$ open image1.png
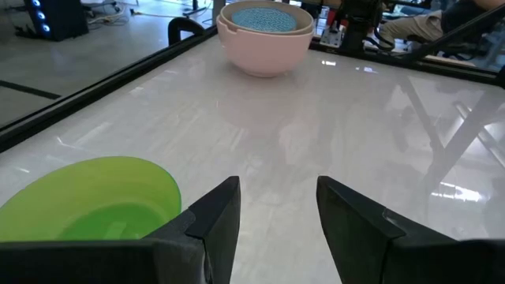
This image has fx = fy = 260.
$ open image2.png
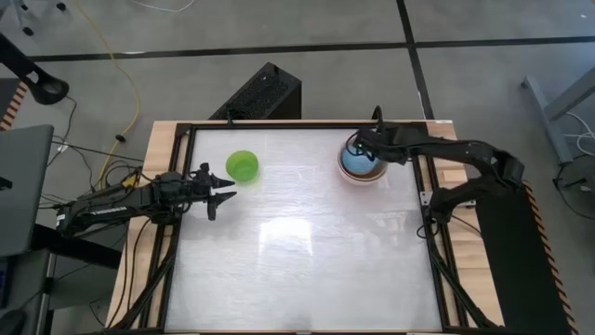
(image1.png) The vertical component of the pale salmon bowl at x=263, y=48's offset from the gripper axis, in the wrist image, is 6 centimeters up.
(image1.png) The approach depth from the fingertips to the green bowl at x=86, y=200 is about 9 centimeters.
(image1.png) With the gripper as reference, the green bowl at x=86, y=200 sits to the left.
